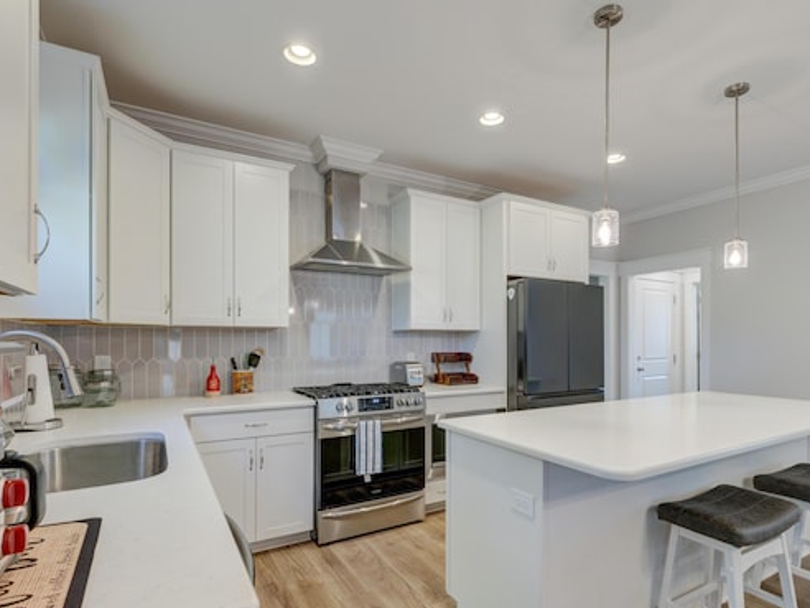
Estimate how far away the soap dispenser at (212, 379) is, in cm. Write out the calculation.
Opposite edges: (212, 363), (212, 396)
Actual size ~ 21.3 cm
Apparent size = 396 - 363 = 33 px
Focal length ~ 480 px
Distance = focal length * actual size / apparent size = 480 * 21.3 / 33 = 309.8 cm
